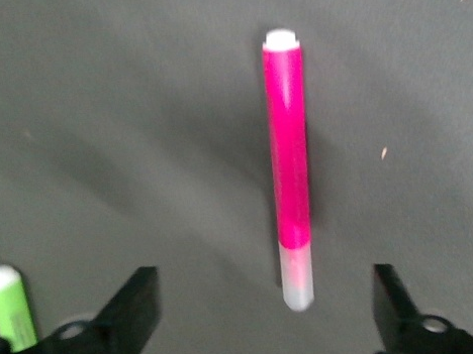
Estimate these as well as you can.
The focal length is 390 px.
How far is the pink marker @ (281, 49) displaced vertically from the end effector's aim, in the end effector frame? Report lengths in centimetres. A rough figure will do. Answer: Should be 10 cm up.
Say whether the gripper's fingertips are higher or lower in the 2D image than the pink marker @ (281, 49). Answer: The gripper's fingertips are lower in the 2D image.
